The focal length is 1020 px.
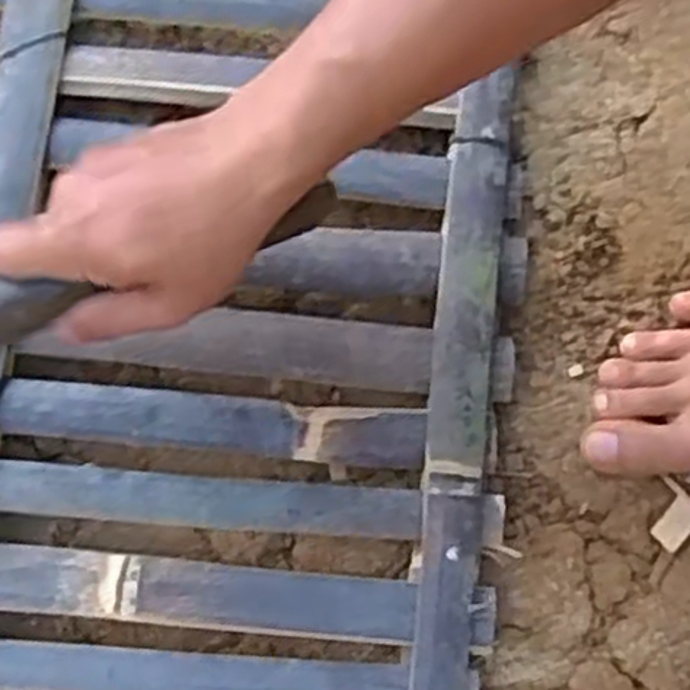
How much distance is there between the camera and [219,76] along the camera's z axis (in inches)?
24.46

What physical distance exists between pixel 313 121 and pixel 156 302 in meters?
0.11

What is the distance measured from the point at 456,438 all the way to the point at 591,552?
0.352 ft

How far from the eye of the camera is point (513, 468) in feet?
1.89

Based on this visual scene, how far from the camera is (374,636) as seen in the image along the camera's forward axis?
1.697ft

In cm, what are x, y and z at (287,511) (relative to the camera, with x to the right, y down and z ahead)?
(-3.1, 9.0, 53.7)

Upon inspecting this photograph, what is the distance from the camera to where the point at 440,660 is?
19.88 inches

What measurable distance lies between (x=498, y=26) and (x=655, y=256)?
0.787 feet

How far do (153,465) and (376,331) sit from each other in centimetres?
14.7

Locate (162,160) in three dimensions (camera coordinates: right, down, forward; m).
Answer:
(-0.080, -0.078, 0.462)

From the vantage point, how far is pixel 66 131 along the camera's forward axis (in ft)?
1.98

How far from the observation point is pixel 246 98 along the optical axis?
0.46 metres

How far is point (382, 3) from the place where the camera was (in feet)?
1.41

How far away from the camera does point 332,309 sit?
0.60 meters

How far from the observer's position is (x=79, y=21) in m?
0.64

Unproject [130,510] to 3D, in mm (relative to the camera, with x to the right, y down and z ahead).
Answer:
(-114, 89, 535)

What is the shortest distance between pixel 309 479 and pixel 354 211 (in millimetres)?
158

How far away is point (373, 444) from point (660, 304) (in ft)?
0.63
